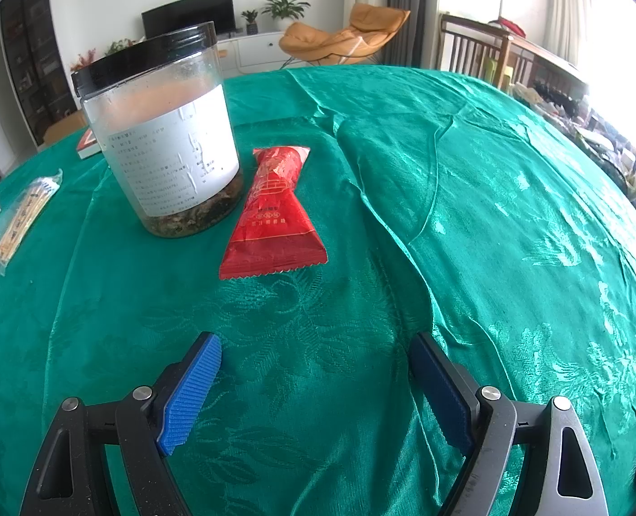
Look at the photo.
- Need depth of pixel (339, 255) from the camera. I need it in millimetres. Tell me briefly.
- From the viewpoint of this photo, pixel (339, 255) is 147 millimetres away.
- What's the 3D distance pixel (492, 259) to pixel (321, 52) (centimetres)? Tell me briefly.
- Measured point to point, pixel (492, 259) and pixel (321, 52) are 174.9 centimetres apart.
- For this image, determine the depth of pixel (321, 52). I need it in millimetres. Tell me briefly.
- Pixel (321, 52) is at a depth of 1362 millimetres.
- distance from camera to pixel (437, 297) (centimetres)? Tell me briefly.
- From the viewpoint of this photo, pixel (437, 297) is 12.9 centimetres away.
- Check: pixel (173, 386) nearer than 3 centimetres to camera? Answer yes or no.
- no
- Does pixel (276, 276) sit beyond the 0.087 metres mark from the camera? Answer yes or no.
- yes
